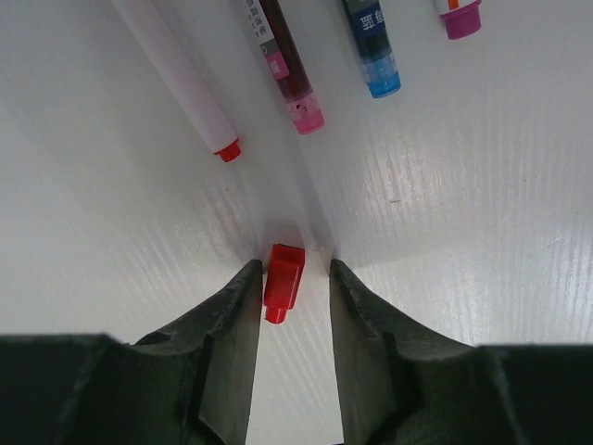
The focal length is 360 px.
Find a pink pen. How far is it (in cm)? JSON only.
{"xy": [141, 16], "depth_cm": 10.3}
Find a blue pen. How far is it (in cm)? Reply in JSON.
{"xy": [365, 14], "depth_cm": 9.8}
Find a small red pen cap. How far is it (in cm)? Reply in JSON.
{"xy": [287, 261], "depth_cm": 14.1}
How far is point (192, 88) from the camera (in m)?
0.112
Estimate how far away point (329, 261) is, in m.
0.149
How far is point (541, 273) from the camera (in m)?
0.150
